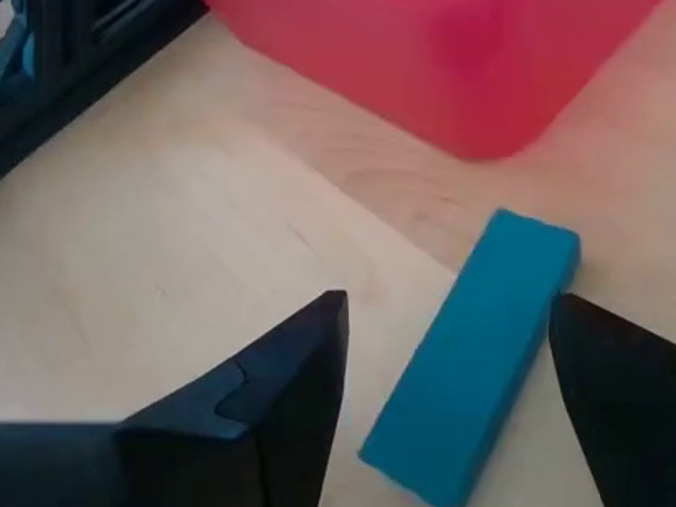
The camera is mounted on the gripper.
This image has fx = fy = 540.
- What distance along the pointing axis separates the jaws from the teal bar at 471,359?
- 11 millimetres
